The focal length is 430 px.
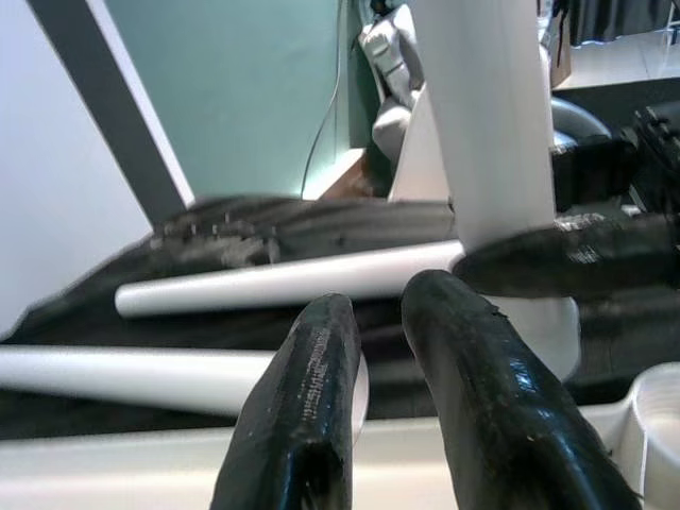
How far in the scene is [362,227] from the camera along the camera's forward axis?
0.389 m

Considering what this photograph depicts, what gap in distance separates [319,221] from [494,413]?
0.363 metres

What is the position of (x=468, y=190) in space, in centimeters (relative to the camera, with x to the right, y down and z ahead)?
(4.3, -2.3, 14.9)

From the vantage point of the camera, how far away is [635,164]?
0.546 feet

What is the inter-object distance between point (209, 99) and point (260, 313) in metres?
0.643

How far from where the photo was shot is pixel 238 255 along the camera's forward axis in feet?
1.337

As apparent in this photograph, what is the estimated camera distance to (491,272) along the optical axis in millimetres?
155

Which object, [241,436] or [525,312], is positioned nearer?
[241,436]

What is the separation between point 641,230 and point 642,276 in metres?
0.014

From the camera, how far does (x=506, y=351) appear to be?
0.065m

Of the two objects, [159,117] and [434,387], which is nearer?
[434,387]

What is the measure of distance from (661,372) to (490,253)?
3.52 inches

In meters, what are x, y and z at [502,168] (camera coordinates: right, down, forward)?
(0.051, -0.029, 0.140)

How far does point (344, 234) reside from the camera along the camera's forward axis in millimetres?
387

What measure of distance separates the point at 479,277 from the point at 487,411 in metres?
0.104

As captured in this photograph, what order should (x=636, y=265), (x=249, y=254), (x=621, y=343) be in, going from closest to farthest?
1. (x=636, y=265)
2. (x=621, y=343)
3. (x=249, y=254)

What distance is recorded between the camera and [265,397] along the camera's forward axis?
0.214 feet

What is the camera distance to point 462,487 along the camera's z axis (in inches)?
2.57

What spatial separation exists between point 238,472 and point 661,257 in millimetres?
132

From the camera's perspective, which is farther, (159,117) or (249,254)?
(159,117)

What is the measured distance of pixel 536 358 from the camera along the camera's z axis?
0.214ft

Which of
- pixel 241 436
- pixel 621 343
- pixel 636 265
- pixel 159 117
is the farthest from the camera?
pixel 159 117

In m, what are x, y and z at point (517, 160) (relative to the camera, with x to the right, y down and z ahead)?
(0.056, -0.031, 0.139)
